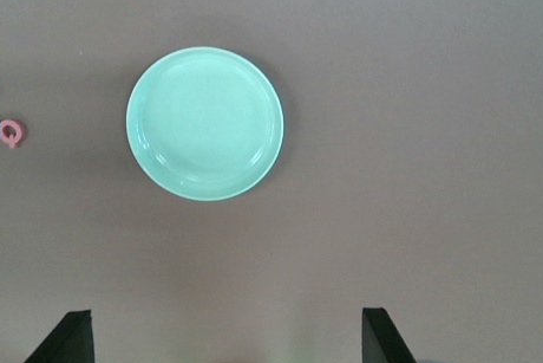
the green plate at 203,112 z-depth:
59.4 centimetres
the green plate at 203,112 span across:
19.8 centimetres
